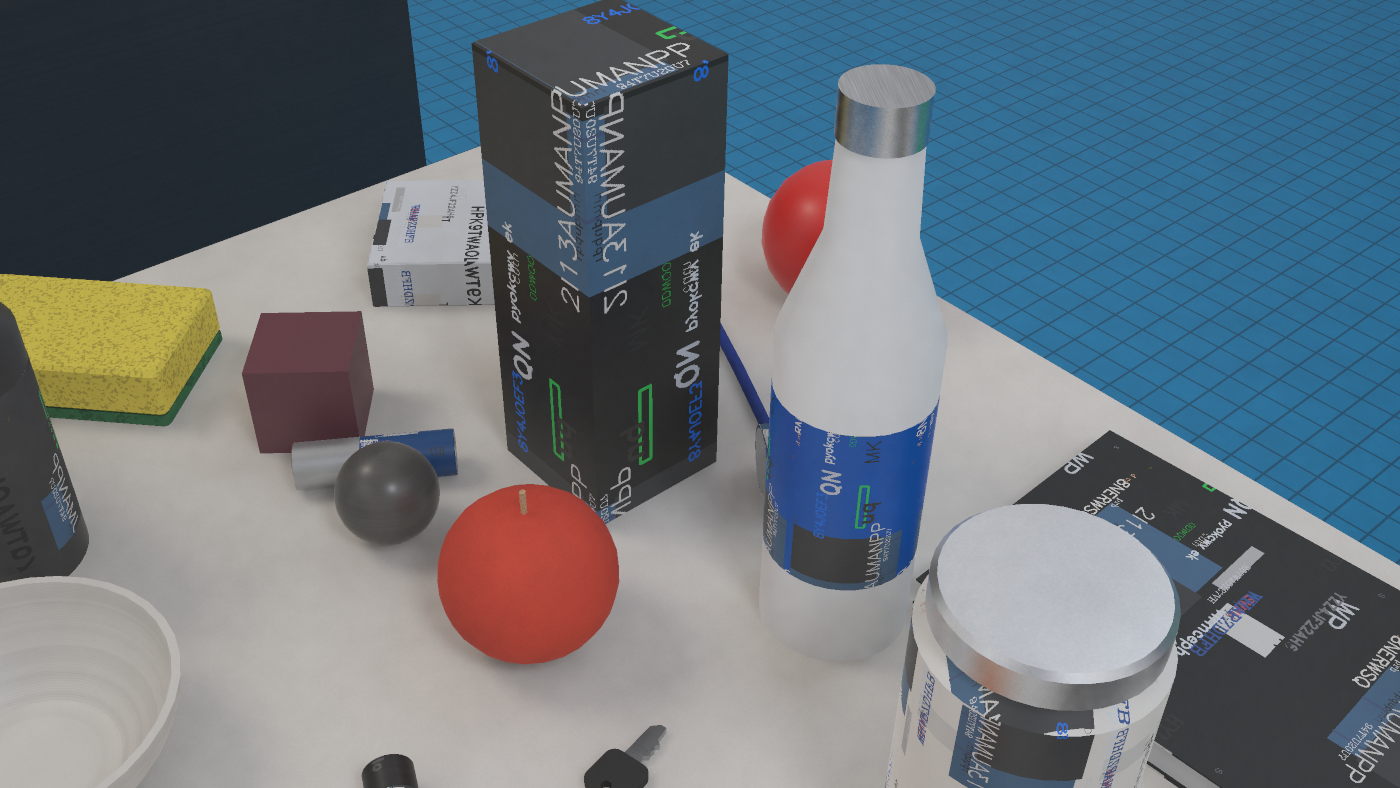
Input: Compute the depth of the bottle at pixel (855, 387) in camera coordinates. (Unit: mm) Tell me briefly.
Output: Roughly 480 mm.
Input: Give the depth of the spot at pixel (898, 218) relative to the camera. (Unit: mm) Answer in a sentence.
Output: The depth is 457 mm.
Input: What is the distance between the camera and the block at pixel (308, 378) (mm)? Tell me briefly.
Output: Maybe 631 mm.
